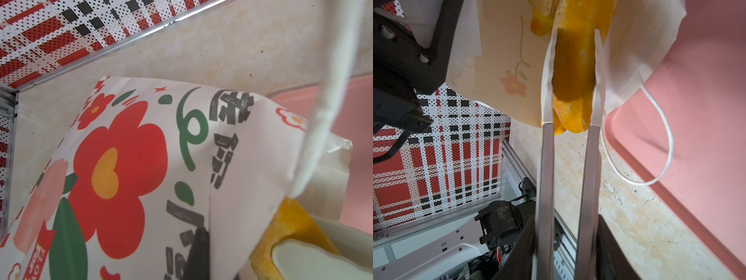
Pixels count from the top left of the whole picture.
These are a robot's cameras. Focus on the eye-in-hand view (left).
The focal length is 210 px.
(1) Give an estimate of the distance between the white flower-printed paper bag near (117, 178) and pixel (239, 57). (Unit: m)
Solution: Looks like 0.283 m.
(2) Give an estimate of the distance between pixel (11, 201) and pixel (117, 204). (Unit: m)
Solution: Looks like 0.337 m.
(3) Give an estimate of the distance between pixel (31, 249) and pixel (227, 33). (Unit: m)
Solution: Looks like 0.370 m.
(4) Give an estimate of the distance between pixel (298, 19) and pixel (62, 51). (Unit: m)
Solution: Looks like 0.471 m.
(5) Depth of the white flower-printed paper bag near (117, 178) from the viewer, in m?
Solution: 0.148 m or so.
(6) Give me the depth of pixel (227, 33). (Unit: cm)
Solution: Estimated at 36.2 cm.
